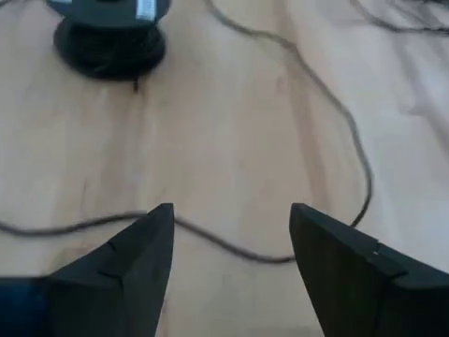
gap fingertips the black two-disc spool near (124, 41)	12.3 cm
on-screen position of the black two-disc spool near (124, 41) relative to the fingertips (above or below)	above
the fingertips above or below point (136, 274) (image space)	above
